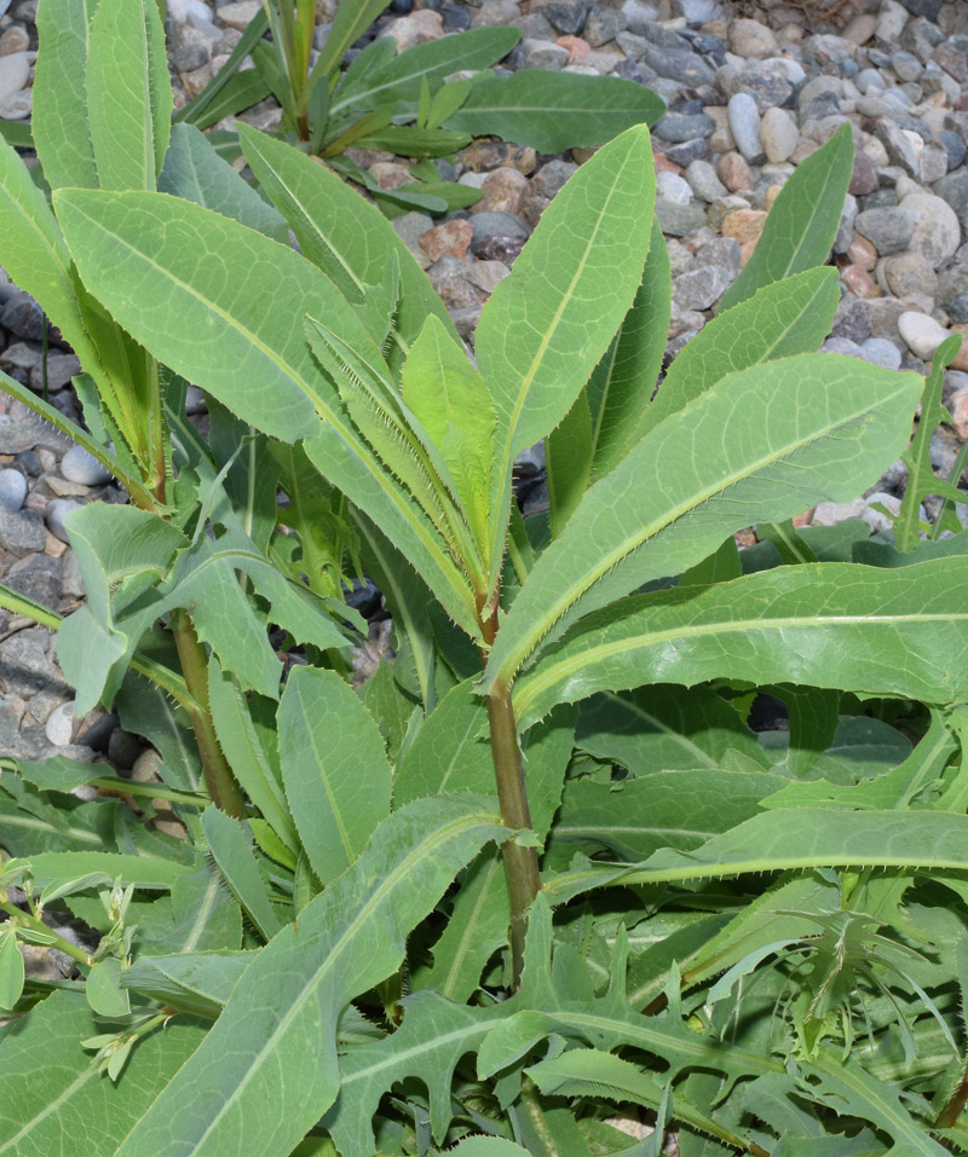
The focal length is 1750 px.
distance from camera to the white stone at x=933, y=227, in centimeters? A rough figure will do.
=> Looks like 75 cm.
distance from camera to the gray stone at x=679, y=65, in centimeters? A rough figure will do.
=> Looks like 80 cm.
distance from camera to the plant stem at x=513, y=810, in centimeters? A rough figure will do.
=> Looks like 45 cm.
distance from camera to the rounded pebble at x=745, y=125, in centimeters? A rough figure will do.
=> Looks like 78 cm.
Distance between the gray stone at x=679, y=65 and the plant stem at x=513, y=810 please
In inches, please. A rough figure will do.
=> Roughly 18 in.
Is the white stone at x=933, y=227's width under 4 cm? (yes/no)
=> Yes
